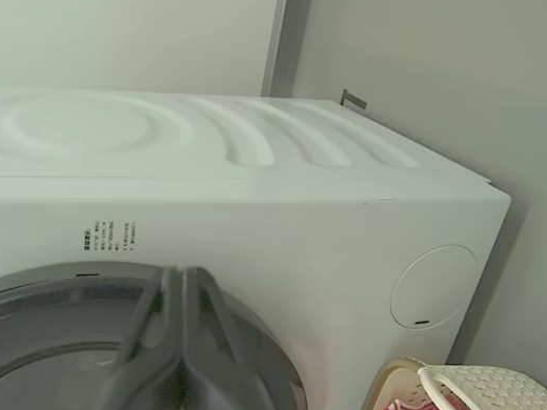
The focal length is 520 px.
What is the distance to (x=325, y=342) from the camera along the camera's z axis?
475 millimetres

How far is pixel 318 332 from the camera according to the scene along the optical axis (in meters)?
0.468

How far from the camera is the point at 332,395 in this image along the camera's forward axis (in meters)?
0.510

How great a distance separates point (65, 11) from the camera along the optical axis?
79.7 centimetres
